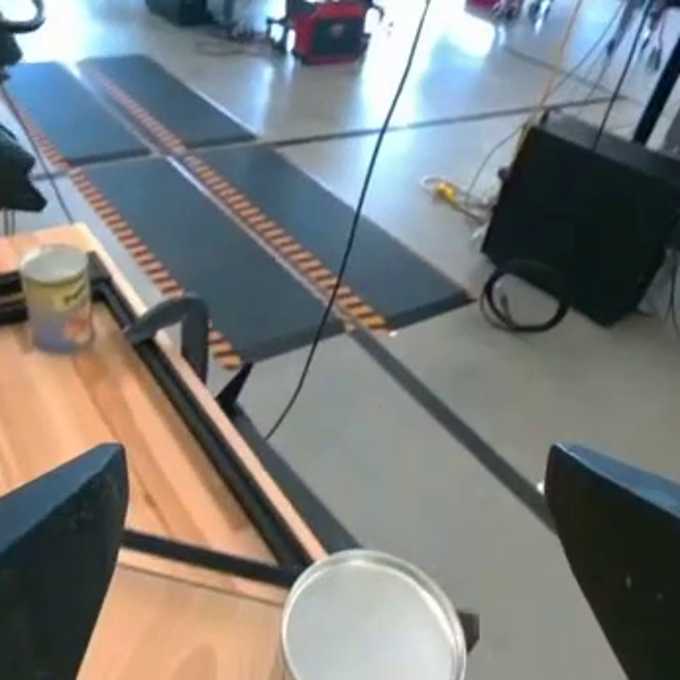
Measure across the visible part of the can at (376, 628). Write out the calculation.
Actual size ≈ 6.7 cm
Edges: (282, 628), (462, 628)
Size in the image = 462 - 282 = 180 px
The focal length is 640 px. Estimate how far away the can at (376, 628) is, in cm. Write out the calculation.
Distance = focal length · actual size / size in the image = 640 · 6.7 / 180 = 23.8 cm
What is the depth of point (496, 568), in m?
1.526
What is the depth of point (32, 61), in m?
3.806
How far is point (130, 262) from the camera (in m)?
2.309
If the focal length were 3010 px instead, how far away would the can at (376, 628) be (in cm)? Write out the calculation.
Distance = focal length · actual size / size in the image = 3010 · 6.7 / 180 = 112.0 cm
